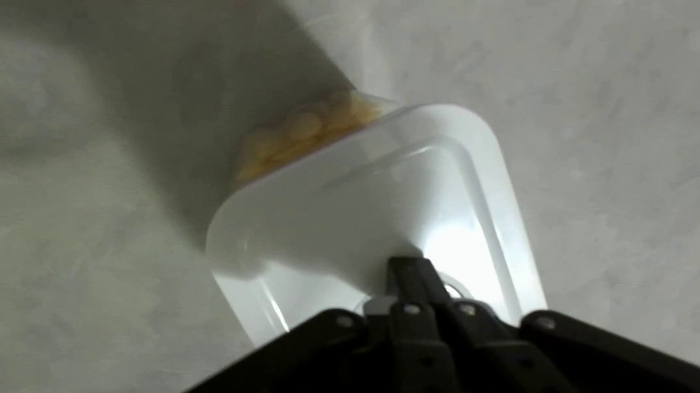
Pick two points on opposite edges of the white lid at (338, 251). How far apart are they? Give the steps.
Physical size ≈ 10.8 cm
Opposite edges: (221, 286), (514, 200)
Size in pixels = sqrt((514 - 221)^2 + (286 - 200)^2) = 305 px
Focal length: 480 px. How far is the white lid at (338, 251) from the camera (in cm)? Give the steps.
Distance = focal length * physical size / size in pixels = 480 * 10.8 / 305 = 17.0 cm
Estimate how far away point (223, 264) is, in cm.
16.5
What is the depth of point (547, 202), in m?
0.357
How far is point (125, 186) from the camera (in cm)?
31.1
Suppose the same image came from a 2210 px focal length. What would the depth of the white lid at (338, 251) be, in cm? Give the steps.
Distance = focal length * physical size / size in pixels = 2210 * 10.8 / 305 = 78.3 cm
